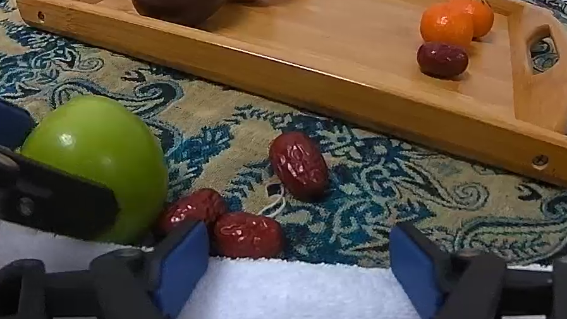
Take the wooden tray at pixel (333, 42) as the reference point: in the frame, is the red date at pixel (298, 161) up or down from it?
down

Relative to the red date, is the wooden tray at pixel (333, 42) closer to or farther from the camera?
farther

If the fingers spread to 5 cm, is the red date too wide for them? True or false?
false

